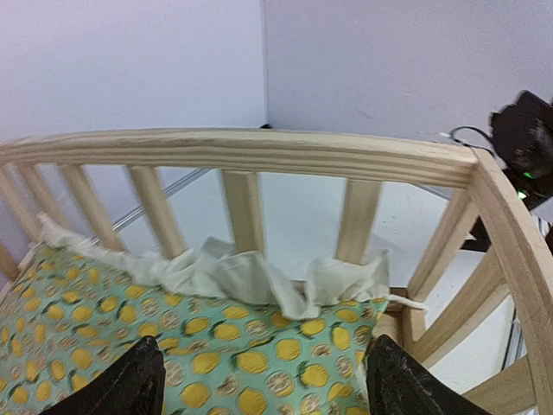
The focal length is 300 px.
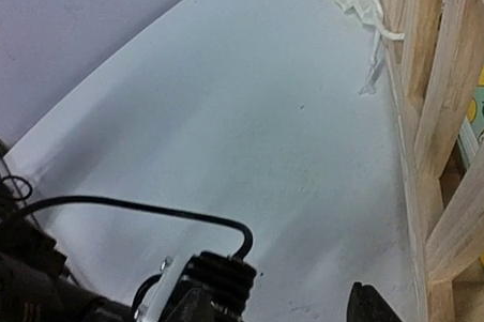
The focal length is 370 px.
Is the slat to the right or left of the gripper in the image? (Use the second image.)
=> right
